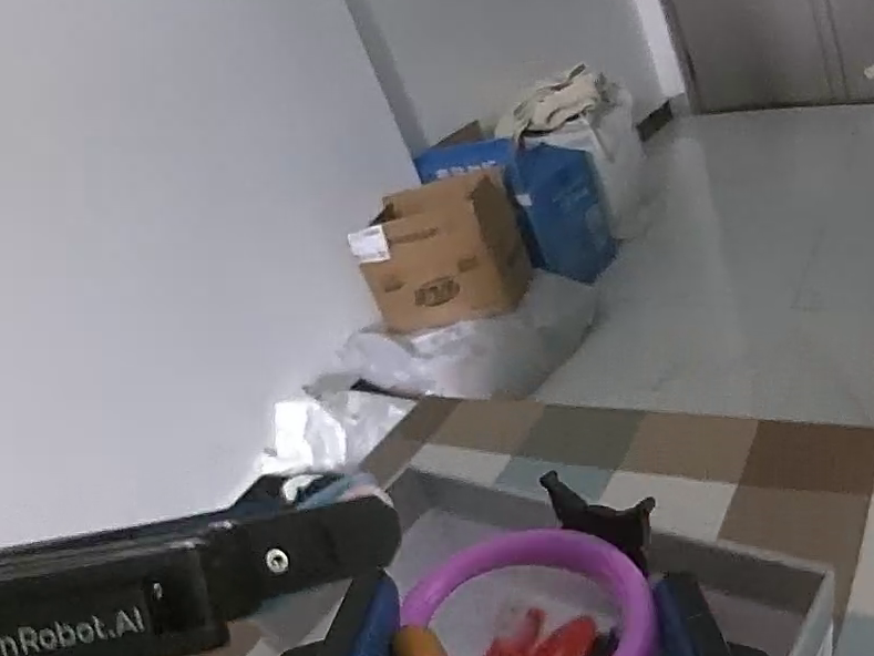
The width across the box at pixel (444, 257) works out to 29.4 cm.
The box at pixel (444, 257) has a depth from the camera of 117.3 cm.
